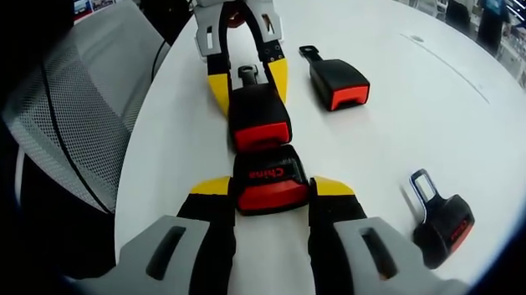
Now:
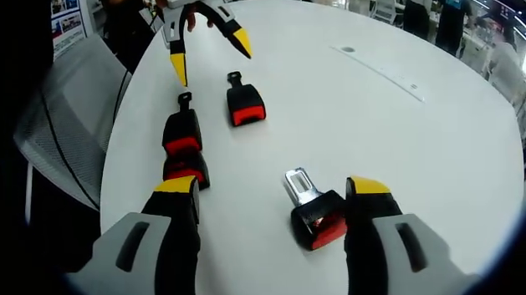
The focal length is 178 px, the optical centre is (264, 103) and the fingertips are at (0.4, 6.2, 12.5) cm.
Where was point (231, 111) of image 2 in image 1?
[328, 91]
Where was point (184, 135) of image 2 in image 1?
[266, 121]
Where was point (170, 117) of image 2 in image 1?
[232, 94]
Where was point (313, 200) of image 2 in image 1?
[442, 210]
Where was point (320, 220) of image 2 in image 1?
[455, 231]
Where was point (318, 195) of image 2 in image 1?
[444, 203]
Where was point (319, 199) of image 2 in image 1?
[449, 207]
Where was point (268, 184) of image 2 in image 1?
[384, 186]
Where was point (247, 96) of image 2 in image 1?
[343, 73]
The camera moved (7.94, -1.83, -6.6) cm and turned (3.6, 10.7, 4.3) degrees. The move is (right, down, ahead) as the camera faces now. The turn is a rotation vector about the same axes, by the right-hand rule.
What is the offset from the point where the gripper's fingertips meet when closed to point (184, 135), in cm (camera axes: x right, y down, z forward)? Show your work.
Same point in image 1: (266, 121)
Lens distortion: too large to triangulate
Depth by eye ~ 20.6 cm
Right of the camera ~ -10.2 cm
Down from the camera ~ 4.1 cm
From the fingertips = (right, down, depth) - fingertips = (-10.2, 4.1, 20.6) - (0.4, 6.2, 12.5) = (-10.6, -2.1, 8.1) cm
Is that point where the fingertips would close? no
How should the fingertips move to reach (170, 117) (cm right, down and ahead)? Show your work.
Same point in image 1: (232, 94)
Lens distortion: too large to triangulate
Depth by eye ~ 24.5 cm
Right of the camera ~ -14.5 cm
Down from the camera ~ 2.2 cm
From the fingertips = (right, down, depth) - fingertips = (-14.5, 2.2, 24.5) - (0.4, 6.2, 12.5) = (-14.9, -4.0, 12.0) cm
Is that point where the fingertips would close? no
